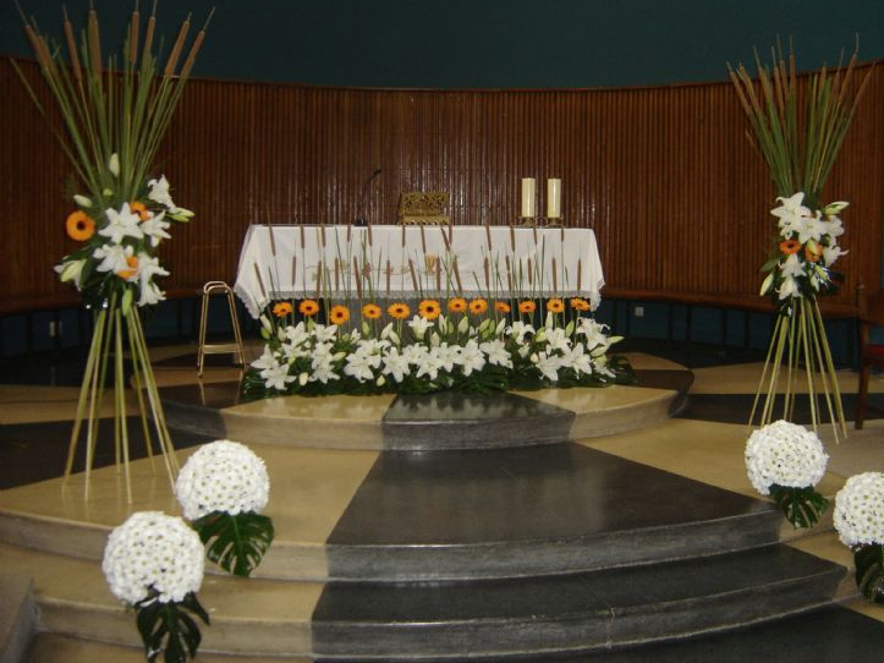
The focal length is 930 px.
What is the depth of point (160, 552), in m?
2.54
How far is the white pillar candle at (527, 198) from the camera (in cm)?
546.5
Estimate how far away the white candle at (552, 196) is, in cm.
543.8
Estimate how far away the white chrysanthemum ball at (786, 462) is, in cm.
330.3
